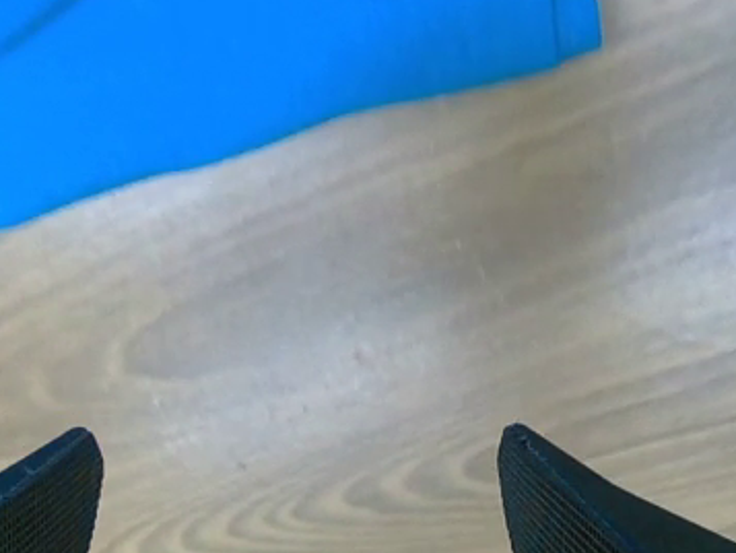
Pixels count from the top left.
Quick one: depth of the spot at [236, 543]? Measure in centimetres. Just the number. 27.9
Range to the spot at [427, 174]? Measure in centimetres. Just the number. 22.5
How far is the spot at [541, 60] to the spot at [236, 543]? Measure in centimetres. Just the number. 18.7
Please tell me the depth of the spot at [691, 258] as seen from the camera. Measure in centimetres. Just the number. 21.7
